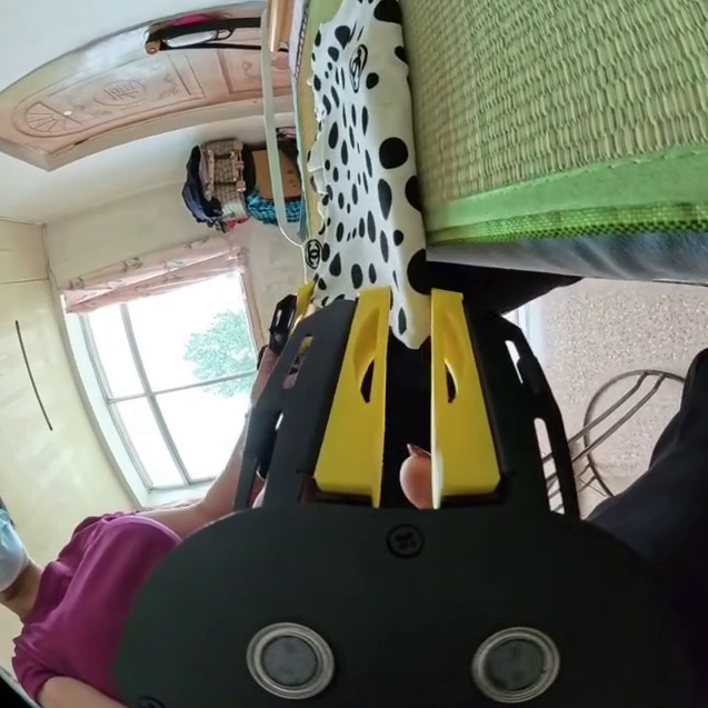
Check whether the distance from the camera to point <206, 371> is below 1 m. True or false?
False
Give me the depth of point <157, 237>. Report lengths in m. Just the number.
2.54
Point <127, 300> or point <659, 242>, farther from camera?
point <127, 300>
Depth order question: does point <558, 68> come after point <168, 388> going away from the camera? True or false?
False
